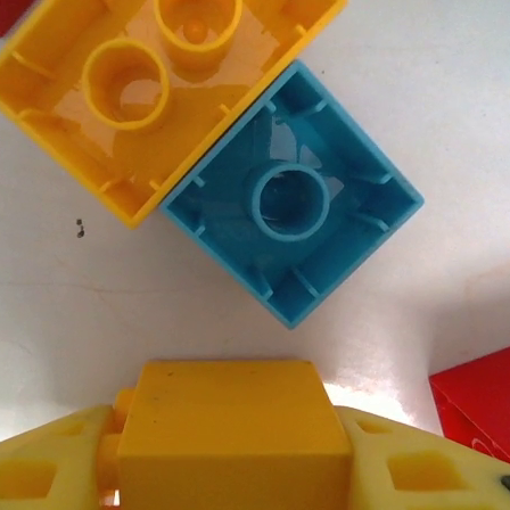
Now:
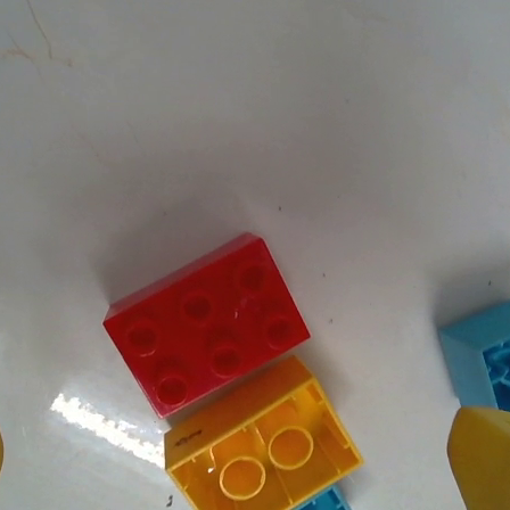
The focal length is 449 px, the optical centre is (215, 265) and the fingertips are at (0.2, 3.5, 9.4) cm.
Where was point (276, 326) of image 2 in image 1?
out of view
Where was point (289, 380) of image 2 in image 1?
out of view
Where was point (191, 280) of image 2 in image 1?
out of view
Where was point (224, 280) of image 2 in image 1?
out of view
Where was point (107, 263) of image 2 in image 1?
out of view
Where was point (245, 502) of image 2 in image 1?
[146, 131]
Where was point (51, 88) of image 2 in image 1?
out of view
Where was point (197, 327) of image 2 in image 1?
out of view
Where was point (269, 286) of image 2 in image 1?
out of view
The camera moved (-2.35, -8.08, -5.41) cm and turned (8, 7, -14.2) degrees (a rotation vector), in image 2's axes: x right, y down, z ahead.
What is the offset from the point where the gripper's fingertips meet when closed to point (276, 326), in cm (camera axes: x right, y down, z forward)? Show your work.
Same point in image 1: out of view, so can't triangulate
Depth by eye: about 12.2 cm
Right of the camera = (x - centre x) * depth / focal length = (276 - 215) * 12.2 / 449 = 1.7 cm
Down from the camera = (y - centre y) * depth / focal length = (326 - 265) * 12.2 / 449 = 1.7 cm
From the fingertips = (right, down, depth) - fingertips = (1.7, 1.7, 12.2) - (0.2, 3.5, 9.4) = (1.5, -1.8, 2.8) cm
If I closed now, would that point be between the fingertips? no
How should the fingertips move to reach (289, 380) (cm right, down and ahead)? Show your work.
Same point in image 1: out of view, so can't triangulate
Depth by eye: about 12.7 cm
Right of the camera = (x - centre x) * depth / focal length = (289 - 215) * 12.7 / 449 = 2.1 cm
Down from the camera = (y - centre y) * depth / focal length = (380 - 265) * 12.7 / 449 = 3.3 cm
From the fingertips = (right, down, depth) - fingertips = (2.1, 3.3, 12.7) - (0.2, 3.5, 9.4) = (1.9, -0.2, 3.3) cm
If I closed now, would that point be between the fingertips? no
